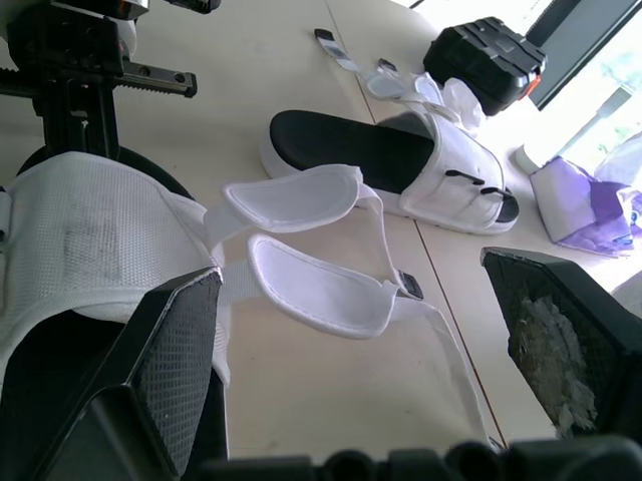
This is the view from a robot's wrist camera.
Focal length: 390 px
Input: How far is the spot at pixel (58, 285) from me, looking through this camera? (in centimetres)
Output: 12.6 centimetres
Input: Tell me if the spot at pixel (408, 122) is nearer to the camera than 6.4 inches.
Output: no
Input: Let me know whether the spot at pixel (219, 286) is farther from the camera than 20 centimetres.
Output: no
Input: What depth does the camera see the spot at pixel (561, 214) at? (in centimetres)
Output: 42.2 centimetres
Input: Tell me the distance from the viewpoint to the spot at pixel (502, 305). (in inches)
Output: 3.7 inches
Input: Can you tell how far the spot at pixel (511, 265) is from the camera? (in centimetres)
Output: 8.9 centimetres
